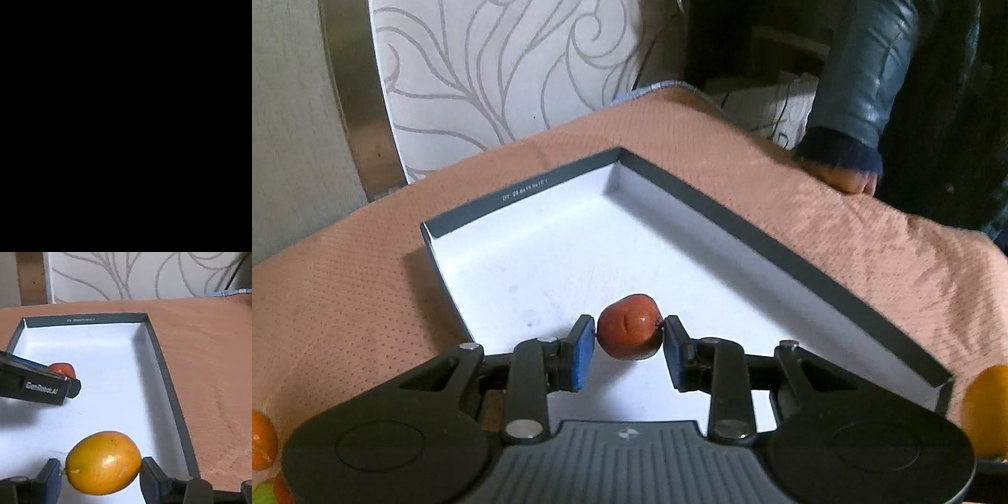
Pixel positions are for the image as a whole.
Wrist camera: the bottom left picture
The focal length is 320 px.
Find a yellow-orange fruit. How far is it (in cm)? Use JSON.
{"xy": [105, 462], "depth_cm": 13.5}
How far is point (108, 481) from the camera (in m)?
0.135
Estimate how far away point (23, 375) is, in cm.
19.2
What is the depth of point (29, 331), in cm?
43.2
